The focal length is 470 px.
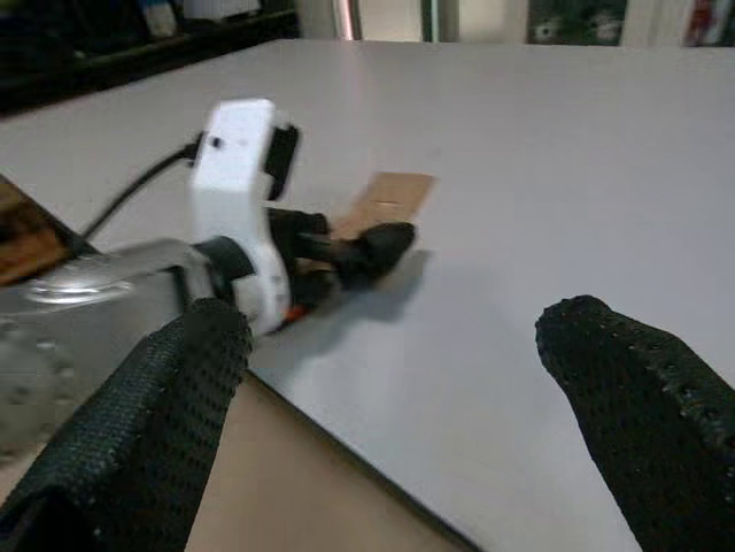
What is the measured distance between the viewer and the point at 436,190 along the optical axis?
1.262 ft

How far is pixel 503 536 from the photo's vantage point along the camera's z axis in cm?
17.3

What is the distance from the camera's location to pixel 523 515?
0.177 meters

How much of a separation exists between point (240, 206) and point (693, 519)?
211 mm

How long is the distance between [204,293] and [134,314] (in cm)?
3.1

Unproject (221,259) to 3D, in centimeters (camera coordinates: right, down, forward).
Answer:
(-7.0, -0.7, 22.4)

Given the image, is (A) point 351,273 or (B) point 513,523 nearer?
(B) point 513,523

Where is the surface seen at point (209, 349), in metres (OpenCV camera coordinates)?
(-0.028, 0.013, 0.082)

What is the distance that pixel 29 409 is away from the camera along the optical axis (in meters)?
0.168

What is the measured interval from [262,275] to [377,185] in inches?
7.68

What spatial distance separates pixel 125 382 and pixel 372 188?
350mm

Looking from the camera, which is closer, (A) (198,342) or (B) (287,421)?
(A) (198,342)

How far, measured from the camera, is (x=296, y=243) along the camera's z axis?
26.6 centimetres

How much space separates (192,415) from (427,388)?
0.569 ft

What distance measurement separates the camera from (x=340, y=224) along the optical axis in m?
0.364

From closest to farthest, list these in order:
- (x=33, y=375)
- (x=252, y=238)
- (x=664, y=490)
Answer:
1. (x=664, y=490)
2. (x=33, y=375)
3. (x=252, y=238)

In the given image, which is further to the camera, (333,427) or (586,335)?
(333,427)

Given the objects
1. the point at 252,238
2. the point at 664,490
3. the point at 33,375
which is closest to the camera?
the point at 664,490

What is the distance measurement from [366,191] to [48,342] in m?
0.274

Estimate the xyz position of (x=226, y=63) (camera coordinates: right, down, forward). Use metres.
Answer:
(-0.277, -0.414, 0.916)

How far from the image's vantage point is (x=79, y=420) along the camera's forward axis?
0.063 meters

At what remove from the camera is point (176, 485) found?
6.8 centimetres

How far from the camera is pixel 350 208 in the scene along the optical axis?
381mm
